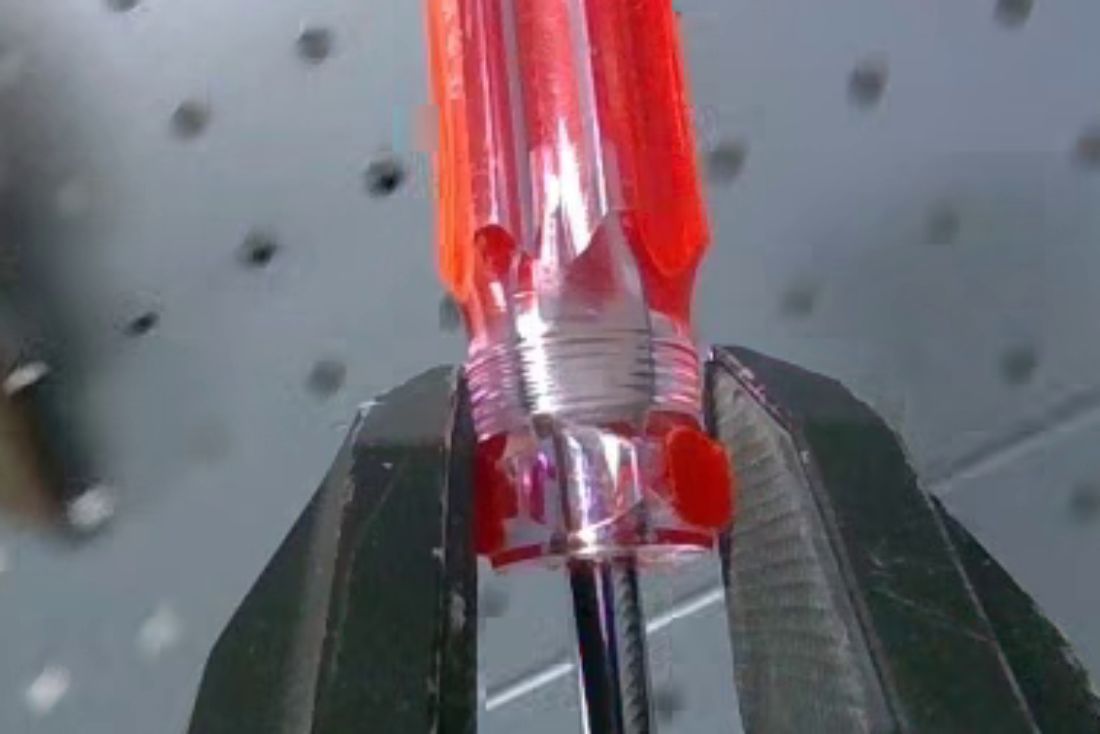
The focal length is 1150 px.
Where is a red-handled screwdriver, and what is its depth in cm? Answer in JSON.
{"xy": [560, 27], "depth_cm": 10.4}
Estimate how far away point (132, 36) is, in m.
0.206
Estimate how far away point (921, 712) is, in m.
0.060
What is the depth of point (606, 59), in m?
0.103
